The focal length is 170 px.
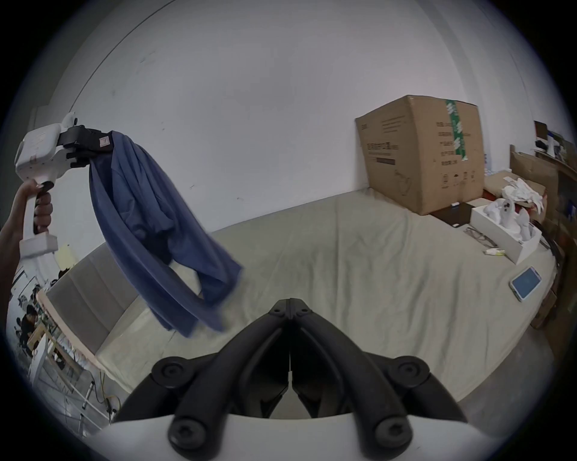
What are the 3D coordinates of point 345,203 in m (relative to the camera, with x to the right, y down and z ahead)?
(0.331, -0.163, 0.954)

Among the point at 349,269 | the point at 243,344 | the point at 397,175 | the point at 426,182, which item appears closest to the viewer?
the point at 243,344

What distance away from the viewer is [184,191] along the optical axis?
115.3cm

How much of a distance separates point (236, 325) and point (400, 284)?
42.8 centimetres

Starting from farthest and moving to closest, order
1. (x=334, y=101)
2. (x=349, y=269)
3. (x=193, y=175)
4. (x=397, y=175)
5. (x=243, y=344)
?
1. (x=193, y=175)
2. (x=334, y=101)
3. (x=397, y=175)
4. (x=349, y=269)
5. (x=243, y=344)

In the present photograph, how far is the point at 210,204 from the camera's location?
1.198m

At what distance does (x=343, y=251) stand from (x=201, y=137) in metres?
1.168

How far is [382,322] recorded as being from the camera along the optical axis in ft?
0.935

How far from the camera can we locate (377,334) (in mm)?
265

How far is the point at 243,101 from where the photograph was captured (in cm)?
89.2

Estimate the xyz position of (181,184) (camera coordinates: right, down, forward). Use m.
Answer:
(-0.835, -0.360, 1.130)

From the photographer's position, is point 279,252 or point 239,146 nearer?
point 279,252

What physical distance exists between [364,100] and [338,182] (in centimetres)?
63.2

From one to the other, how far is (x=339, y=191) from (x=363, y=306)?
944 millimetres

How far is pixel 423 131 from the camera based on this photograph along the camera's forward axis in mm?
436

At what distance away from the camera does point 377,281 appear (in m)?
0.386

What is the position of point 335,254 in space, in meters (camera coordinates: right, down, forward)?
(0.157, 0.077, 0.551)

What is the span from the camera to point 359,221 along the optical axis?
699 millimetres

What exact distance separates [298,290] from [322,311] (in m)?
0.104

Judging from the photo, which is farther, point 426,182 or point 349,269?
point 426,182

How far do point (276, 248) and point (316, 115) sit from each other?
2.888 ft

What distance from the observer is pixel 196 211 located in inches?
48.07

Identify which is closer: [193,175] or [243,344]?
[243,344]
